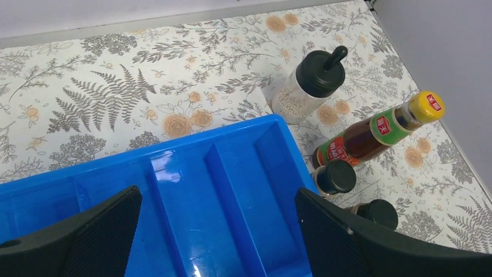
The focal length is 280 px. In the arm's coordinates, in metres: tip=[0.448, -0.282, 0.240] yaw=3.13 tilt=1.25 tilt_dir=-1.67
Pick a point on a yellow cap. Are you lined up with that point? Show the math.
Yellow cap: pixel (427, 106)
Where the gripper would land, going straight down: (176, 231)
Gap right in the picture ~ 0.222 m
Gap up in the picture ~ 0.108 m
Picture right, in the arm's axes = (cos(yaw), sin(yaw)) = (cos(3.13), sin(3.13)) = (-1.000, 0.012)
Picture up, in the arm's axes = (-sin(yaw), cos(yaw)) = (-0.012, -1.000)
Move = gap right * picture right + gap up * picture up = 0.222 * (-1.000, 0.012) + 0.108 * (-0.012, -1.000) = (-0.223, -0.105) m
New position = tip + move = (0.448, -0.282) + (-0.223, -0.105) = (0.225, -0.387) m
Distance to move = sqrt((-0.223)**2 + (-0.105)**2) = 0.246 m
Lined up (within 0.02 m)? 0.246 >= 0.02, so no
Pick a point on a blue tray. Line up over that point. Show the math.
Blue tray: pixel (218, 253)
Where the gripper would land, going straight down: (176, 231)
Gap right in the picture ~ 0.056 m
Gap up in the picture ~ -0.026 m
Picture right, in the arm's axes = (cos(yaw), sin(yaw)) = (cos(3.13), sin(3.13)) = (-1.000, 0.012)
Picture up, in the arm's axes = (-sin(yaw), cos(yaw)) = (-0.012, -1.000)
Move = gap right * picture right + gap up * picture up = 0.056 * (-1.000, 0.012) + (-0.026) * (-0.012, -1.000) = (-0.056, 0.027) m
New position = tip + move = (0.448, -0.282) + (-0.056, 0.027) = (0.392, -0.255) m
Distance to move = sqrt((-0.056)**2 + 0.027**2) = 0.062 m
Lined up to begin with (within 0.02 m)? 0.062 >= 0.02, so no
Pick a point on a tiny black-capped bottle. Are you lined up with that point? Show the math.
Tiny black-capped bottle: pixel (335, 175)
Where the gripper would land, going straight down: (176, 231)
Gap right in the picture ~ 0.170 m
Gap up in the picture ~ 0.058 m
Picture right, in the arm's axes = (cos(yaw), sin(yaw)) = (cos(3.13), sin(3.13)) = (-1.000, 0.012)
Picture up, in the arm's axes = (-sin(yaw), cos(yaw)) = (-0.012, -1.000)
Move = gap right * picture right + gap up * picture up = 0.170 * (-1.000, 0.012) + 0.058 * (-0.012, -1.000) = (-0.171, -0.056) m
New position = tip + move = (0.448, -0.282) + (-0.171, -0.056) = (0.277, -0.338) m
Distance to move = sqrt((-0.171)**2 + (-0.056)**2) = 0.180 m
Lined up (within 0.02 m)? 0.180 >= 0.02, so no
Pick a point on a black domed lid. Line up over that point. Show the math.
Black domed lid: pixel (320, 73)
Where the gripper would land, going straight down: (176, 231)
Gap right in the picture ~ 0.164 m
Gap up in the picture ~ 0.195 m
Picture right, in the arm's axes = (cos(yaw), sin(yaw)) = (cos(3.13), sin(3.13)) = (-1.000, 0.012)
Picture up, in the arm's axes = (-sin(yaw), cos(yaw)) = (-0.012, -1.000)
Move = gap right * picture right + gap up * picture up = 0.164 * (-1.000, 0.012) + 0.195 * (-0.012, -1.000) = (-0.166, -0.193) m
New position = tip + move = (0.448, -0.282) + (-0.166, -0.193) = (0.282, -0.475) m
Distance to move = sqrt((-0.166)**2 + (-0.193)**2) = 0.255 m
Lined up to begin with (within 0.02 m)? 0.255 >= 0.02, so no
